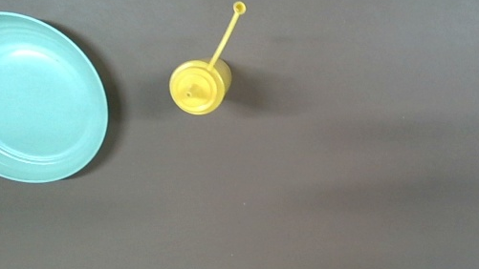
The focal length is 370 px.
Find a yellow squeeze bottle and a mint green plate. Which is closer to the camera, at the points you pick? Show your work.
Yellow squeeze bottle: at (199, 81), depth ~ 31.5 cm
Mint green plate: at (41, 100), depth ~ 44.9 cm
Depths: 31.5 < 44.9
Closer: yellow squeeze bottle
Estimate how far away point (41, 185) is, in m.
0.485
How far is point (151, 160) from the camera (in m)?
0.483
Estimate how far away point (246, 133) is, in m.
0.478
